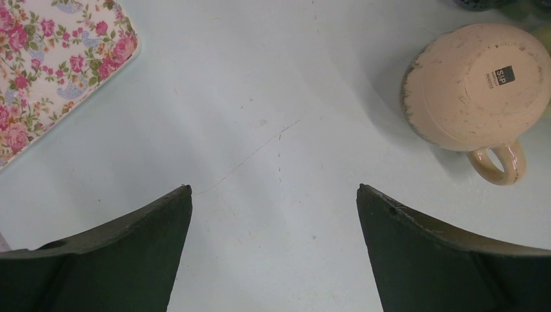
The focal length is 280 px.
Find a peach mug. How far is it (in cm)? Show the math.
Pixel: (477, 84)
Opposite edges: (456, 150), (499, 23)
Apparent size = √((499 − 456)² + (150 − 23)²) = 134 px
True size ≈ 9.2 cm
Depth = focal length × true size ÷ apparent size = 280 × 9.2 ÷ 134 = 19.2 cm
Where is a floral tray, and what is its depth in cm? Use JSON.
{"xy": [52, 58], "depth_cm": 32.1}
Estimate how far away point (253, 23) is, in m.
0.292
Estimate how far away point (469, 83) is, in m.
0.186
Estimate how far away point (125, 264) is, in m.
0.084
